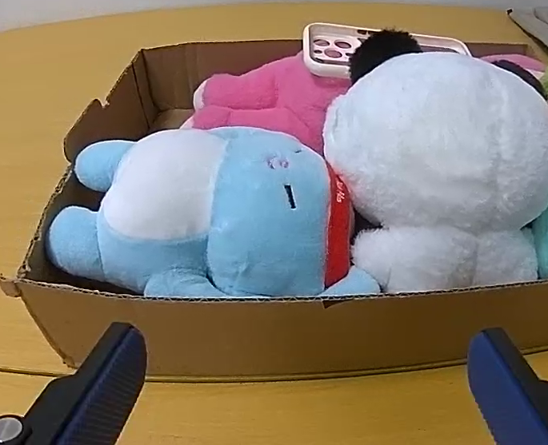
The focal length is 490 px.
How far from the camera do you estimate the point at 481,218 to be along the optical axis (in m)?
0.268

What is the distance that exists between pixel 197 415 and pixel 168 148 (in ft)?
0.556

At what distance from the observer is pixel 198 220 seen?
11.44 inches

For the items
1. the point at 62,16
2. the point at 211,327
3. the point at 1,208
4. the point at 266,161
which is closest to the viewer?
the point at 211,327

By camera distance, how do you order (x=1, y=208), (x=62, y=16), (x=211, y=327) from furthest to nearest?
(x=62, y=16)
(x=1, y=208)
(x=211, y=327)

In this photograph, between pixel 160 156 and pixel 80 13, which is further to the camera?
pixel 80 13

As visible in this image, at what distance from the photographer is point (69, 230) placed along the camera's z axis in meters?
0.302

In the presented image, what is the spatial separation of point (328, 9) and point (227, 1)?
0.200 metres

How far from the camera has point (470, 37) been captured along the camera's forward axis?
0.753 metres

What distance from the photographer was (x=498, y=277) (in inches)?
11.03

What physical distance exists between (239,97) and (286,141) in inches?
6.11

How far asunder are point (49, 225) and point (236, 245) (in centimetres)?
13.2

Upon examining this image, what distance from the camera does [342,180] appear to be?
0.312 m

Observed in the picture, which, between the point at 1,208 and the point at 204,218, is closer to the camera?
the point at 204,218

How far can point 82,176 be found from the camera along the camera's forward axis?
1.135 feet

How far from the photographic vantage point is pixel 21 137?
21.48 inches

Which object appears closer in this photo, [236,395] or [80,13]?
[236,395]

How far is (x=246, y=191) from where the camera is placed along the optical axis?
288 millimetres

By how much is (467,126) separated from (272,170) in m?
0.117

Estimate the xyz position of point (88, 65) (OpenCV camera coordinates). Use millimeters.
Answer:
(-290, -237, 695)

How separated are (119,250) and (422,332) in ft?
0.611

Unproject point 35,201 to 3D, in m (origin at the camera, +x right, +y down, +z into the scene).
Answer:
(-0.238, -0.018, 0.450)

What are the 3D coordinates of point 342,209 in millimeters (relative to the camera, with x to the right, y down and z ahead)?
(42, -8, 302)
